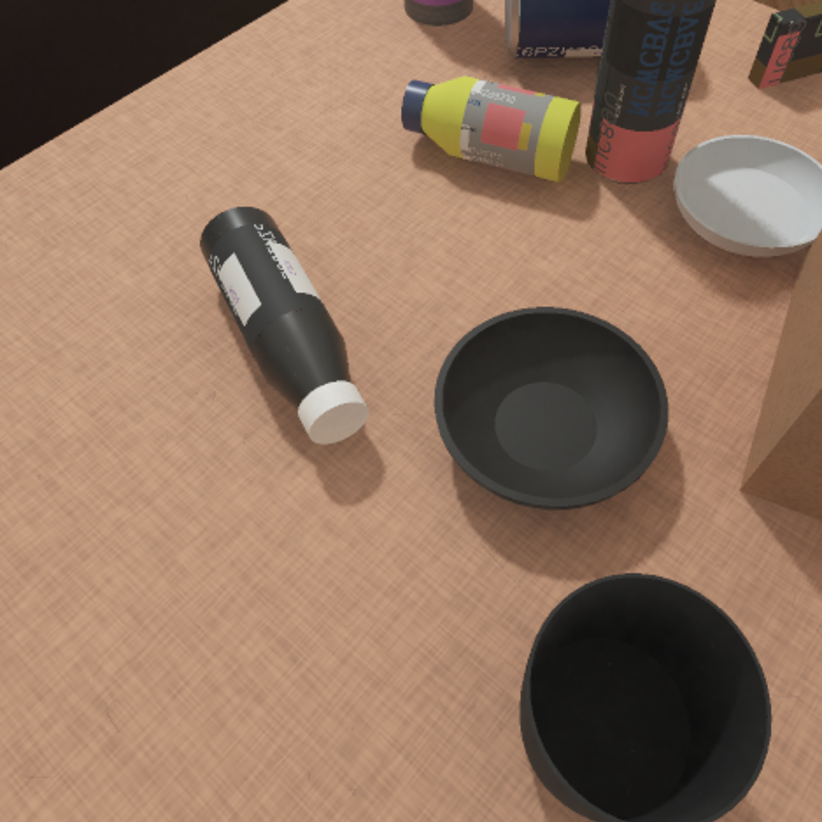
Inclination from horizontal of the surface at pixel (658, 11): 90°
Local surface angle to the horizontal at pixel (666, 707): 0°
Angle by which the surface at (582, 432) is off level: 0°
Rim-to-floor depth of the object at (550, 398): 2.5 cm
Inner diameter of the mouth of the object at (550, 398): 10.2 cm
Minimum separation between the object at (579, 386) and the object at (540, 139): 11.0 cm
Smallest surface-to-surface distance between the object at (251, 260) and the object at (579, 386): 3.2 cm
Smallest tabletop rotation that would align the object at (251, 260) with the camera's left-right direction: 63°
